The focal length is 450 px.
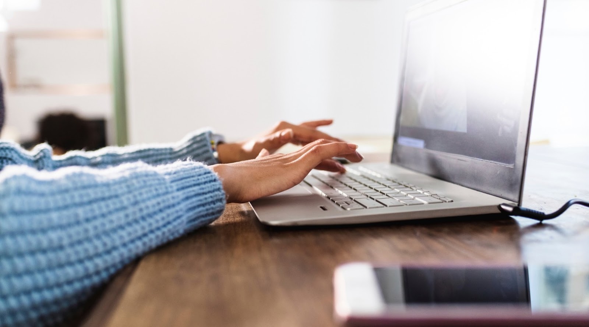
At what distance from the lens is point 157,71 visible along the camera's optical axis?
7.84 ft

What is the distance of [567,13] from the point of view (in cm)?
124

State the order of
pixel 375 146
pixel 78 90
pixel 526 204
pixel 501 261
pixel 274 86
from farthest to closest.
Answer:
pixel 78 90
pixel 274 86
pixel 375 146
pixel 526 204
pixel 501 261

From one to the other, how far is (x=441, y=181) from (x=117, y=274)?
48 cm

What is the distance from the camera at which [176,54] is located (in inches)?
94.1

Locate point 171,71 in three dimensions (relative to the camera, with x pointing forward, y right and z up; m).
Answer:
(2.39, -0.66, 0.49)

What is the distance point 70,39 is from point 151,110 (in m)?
0.93

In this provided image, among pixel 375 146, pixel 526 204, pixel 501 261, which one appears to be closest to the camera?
pixel 501 261

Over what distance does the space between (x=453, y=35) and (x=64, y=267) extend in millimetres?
614

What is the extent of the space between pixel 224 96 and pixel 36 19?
138 centimetres

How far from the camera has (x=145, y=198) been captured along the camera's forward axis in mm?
401

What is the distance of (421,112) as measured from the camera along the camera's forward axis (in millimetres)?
780

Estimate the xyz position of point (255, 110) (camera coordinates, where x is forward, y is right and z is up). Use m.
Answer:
(2.46, -0.22, 0.29)

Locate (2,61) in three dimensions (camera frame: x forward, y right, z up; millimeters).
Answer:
(2891, -1889, 659)

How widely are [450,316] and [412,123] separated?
64cm

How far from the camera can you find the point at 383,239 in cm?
42

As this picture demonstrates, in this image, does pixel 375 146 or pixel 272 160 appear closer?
pixel 272 160

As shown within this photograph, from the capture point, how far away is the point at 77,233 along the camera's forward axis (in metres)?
0.34

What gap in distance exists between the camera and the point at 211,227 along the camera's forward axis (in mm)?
481

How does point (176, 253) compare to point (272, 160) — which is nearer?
point (176, 253)

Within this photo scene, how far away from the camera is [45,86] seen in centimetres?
303

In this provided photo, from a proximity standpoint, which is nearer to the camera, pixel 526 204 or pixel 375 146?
pixel 526 204

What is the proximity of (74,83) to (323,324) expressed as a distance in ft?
10.4
